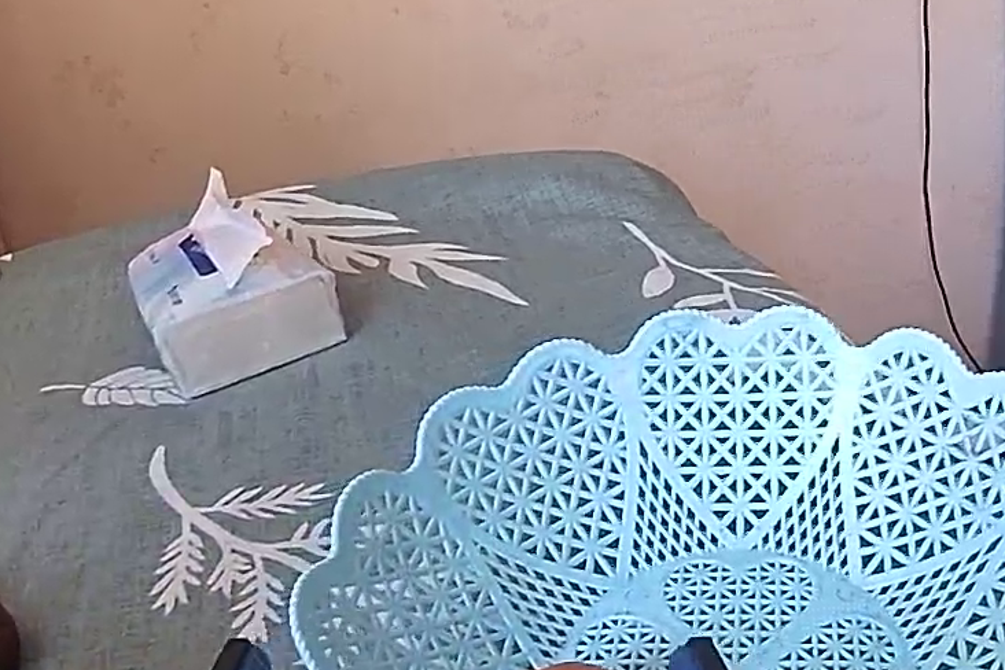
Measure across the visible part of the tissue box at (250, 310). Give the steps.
Actual span ≈ 9.3 cm
Opposite edges: (157, 345), (334, 280)
Span in the image = √((334 − 157)² + (345 − 280)²) = 189 px
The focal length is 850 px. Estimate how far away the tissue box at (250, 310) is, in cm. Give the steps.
Depth = focal length × actual span / span in the image = 850 × 9.3 / 189 = 41.8 cm
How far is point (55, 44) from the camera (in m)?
1.031
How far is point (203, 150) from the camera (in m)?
1.147
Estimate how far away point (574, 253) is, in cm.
48.5
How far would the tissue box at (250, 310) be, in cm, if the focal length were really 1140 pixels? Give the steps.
Depth = focal length × actual span / span in the image = 1140 × 9.3 / 189 = 56.1 cm
